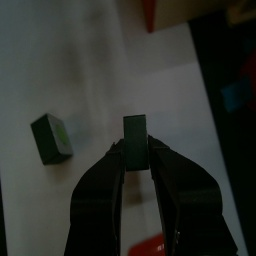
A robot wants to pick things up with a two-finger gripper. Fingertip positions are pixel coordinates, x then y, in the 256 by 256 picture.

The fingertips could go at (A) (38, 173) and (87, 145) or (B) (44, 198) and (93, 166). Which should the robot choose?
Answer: A

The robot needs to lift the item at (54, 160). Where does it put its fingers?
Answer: [[45, 107], [68, 178]]

